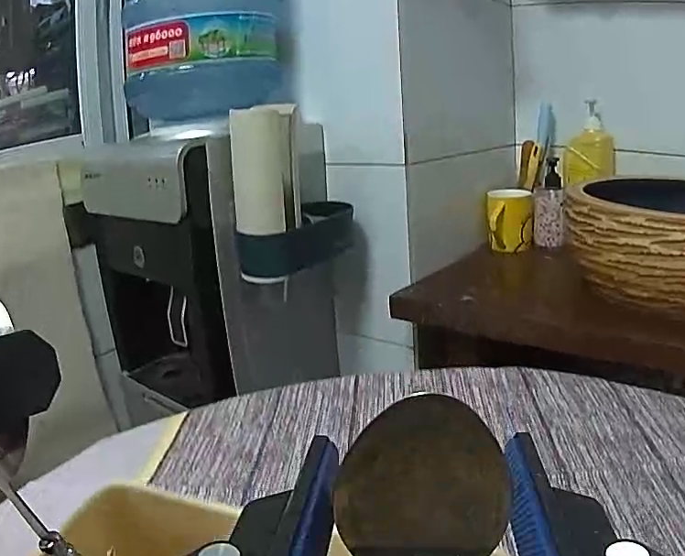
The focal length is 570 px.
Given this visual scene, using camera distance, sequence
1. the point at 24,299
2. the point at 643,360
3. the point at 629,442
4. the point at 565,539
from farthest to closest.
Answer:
the point at 24,299
the point at 643,360
the point at 629,442
the point at 565,539

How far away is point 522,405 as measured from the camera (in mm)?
489

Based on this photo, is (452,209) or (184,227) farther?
(452,209)

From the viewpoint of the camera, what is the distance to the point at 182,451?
18.26 inches

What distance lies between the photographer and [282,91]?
0.918 metres

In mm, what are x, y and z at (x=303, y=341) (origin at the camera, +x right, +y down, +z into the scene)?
(-66, 105, 945)

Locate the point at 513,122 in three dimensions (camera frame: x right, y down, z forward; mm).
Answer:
(339, -320, 1076)

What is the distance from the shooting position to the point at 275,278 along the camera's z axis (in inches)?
30.16

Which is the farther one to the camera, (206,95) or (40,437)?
(40,437)

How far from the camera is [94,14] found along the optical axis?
2.975 feet

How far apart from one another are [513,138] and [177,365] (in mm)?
790

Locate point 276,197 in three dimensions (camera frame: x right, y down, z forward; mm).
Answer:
(-88, -105, 732)

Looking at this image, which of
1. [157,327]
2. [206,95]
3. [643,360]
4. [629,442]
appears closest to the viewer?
[629,442]

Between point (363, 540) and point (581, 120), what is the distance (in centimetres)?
106.7

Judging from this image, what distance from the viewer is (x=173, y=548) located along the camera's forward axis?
0.588 feet

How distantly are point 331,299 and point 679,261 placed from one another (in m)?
0.586

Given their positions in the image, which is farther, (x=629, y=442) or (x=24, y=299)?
(x=24, y=299)

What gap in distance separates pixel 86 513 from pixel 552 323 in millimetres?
607

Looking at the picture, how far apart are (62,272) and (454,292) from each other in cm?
67.6

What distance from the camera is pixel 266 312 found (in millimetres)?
867

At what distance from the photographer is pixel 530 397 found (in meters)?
0.498

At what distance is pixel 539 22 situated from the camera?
99.8 centimetres

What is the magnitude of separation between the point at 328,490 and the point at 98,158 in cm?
87.4
